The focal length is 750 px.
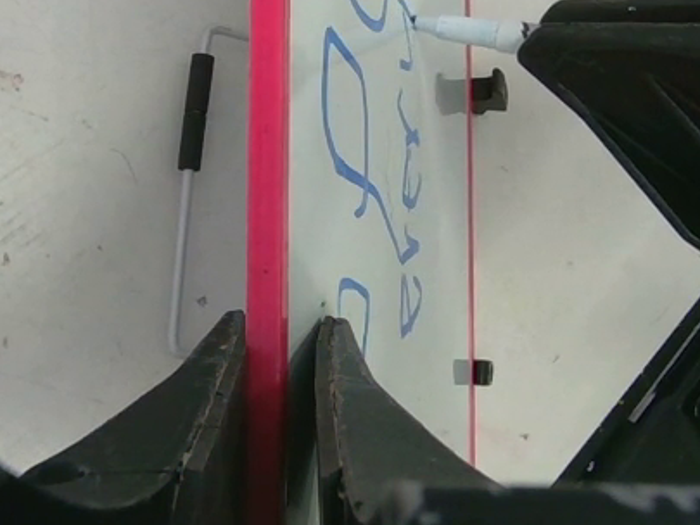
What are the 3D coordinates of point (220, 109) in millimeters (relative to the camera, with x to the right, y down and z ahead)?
(-60, -71, 344)

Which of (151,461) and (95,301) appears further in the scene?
(95,301)

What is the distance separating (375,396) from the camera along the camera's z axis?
0.329 feet

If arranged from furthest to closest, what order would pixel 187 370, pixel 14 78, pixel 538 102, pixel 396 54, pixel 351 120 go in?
pixel 538 102 → pixel 14 78 → pixel 396 54 → pixel 351 120 → pixel 187 370

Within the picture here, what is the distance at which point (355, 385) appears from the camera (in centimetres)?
10.4

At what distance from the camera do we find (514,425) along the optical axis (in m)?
0.435

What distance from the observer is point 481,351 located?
0.424m

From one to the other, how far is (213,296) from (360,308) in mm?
175

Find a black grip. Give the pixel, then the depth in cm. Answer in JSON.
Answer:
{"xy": [192, 154], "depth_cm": 33.3}

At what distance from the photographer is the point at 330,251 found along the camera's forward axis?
0.152 m

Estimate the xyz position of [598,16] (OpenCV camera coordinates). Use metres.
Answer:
(0.072, -0.072, 0.220)

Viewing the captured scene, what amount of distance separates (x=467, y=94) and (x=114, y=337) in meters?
0.223

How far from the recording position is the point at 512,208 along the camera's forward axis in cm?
43.9

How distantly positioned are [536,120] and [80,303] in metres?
0.284

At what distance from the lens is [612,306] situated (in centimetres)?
48.0

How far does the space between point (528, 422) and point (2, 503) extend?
1.404ft

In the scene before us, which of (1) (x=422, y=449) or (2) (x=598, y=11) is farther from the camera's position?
(2) (x=598, y=11)

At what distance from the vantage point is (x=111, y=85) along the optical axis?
0.318 meters
